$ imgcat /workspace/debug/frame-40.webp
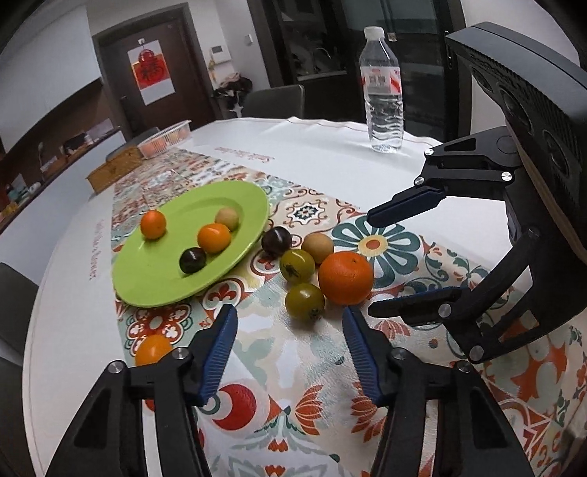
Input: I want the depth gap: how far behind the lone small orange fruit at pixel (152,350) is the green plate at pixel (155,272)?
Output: 9.8 cm.
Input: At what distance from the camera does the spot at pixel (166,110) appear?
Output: 184.3 cm.
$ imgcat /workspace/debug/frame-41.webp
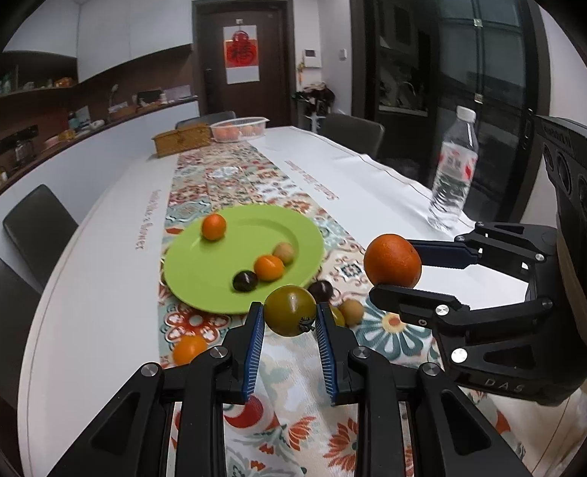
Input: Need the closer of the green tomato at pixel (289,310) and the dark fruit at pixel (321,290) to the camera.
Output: The green tomato.
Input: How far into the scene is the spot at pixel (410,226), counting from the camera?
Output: 38.0 cm.
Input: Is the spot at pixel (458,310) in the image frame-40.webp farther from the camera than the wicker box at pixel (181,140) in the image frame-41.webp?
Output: No.
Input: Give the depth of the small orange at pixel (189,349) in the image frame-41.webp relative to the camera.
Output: 18.2 cm.
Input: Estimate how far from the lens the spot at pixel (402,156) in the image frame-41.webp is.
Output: 225.6 cm.
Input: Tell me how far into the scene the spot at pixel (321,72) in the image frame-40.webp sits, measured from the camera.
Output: 244.0 cm.
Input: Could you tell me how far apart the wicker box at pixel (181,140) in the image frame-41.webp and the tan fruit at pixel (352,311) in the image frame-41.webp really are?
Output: 98.8 cm.
